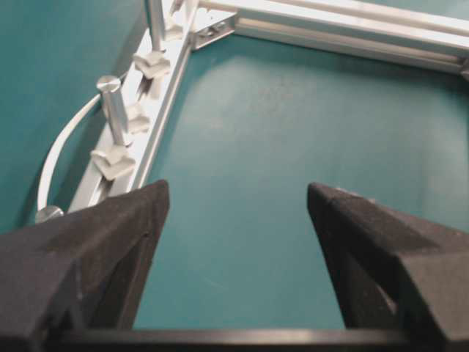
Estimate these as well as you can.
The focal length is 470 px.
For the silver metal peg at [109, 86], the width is 1.2 centimeters.
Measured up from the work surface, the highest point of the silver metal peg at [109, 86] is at 8.5 centimeters.
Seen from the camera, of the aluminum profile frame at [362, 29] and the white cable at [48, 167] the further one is the aluminum profile frame.
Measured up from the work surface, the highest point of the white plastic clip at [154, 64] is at 3.8 centimeters.
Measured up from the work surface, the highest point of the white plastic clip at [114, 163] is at 3.9 centimeters.
